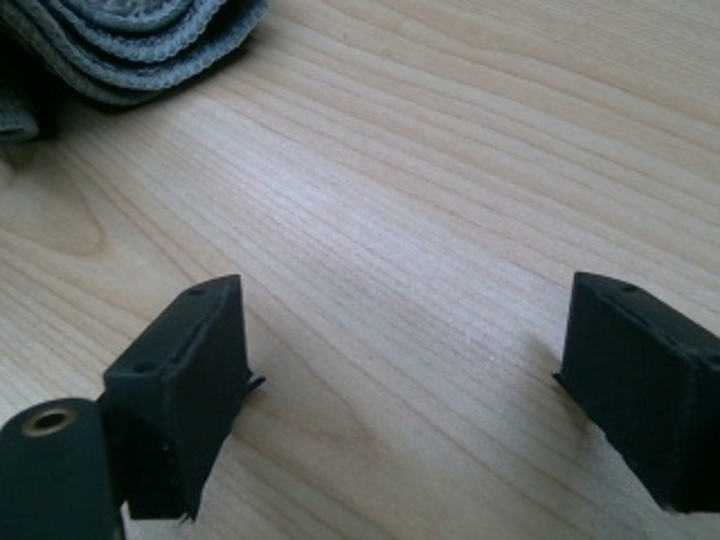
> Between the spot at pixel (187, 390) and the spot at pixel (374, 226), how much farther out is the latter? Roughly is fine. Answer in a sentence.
From the camera, the spot at pixel (374, 226) is more distant than the spot at pixel (187, 390) by 65 mm.
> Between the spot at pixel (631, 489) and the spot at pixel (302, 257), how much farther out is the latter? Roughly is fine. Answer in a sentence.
From the camera, the spot at pixel (302, 257) is more distant than the spot at pixel (631, 489) by 28 mm.
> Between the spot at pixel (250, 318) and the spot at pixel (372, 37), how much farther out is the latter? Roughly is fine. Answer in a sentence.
From the camera, the spot at pixel (372, 37) is more distant than the spot at pixel (250, 318) by 45 mm.
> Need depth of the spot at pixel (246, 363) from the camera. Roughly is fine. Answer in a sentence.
From where the picture was taken, the spot at pixel (246, 363) is about 112 mm away.
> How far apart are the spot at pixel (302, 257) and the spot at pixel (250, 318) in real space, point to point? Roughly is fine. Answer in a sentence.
Measured in 3D, the distance from the spot at pixel (302, 257) to the spot at pixel (250, 318) is 21 mm.
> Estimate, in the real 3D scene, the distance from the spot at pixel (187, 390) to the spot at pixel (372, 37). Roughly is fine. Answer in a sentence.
Measured in 3D, the distance from the spot at pixel (187, 390) to the spot at pixel (372, 37) is 142 mm.
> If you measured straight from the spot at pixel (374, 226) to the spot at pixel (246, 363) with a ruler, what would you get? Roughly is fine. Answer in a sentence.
In the real scene, the spot at pixel (374, 226) and the spot at pixel (246, 363) are separated by 50 mm, point to point.
